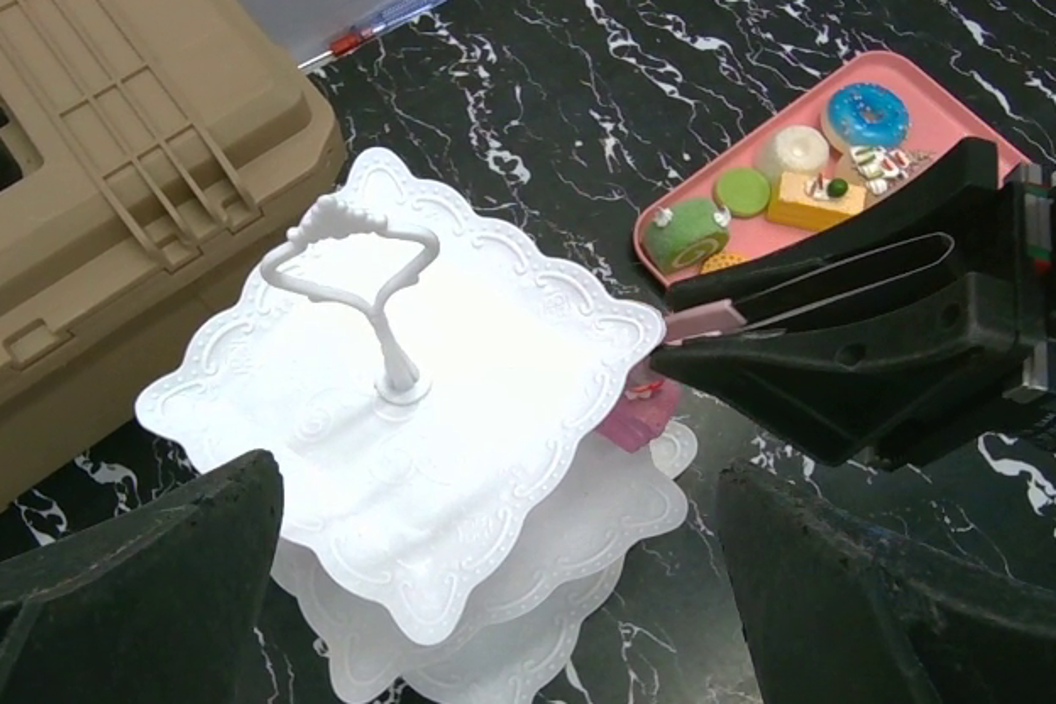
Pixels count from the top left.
[request] pos of the blue doughnut relative to cam, x right, y down, z forward, in millimetres
[reply] (289, -210, 583)
[request] Please state where the green roll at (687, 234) is relative to the camera as three numbers (x, y, z) in millimetres, using axes x right, y down, z forward.
[reply] (132, -105, 535)
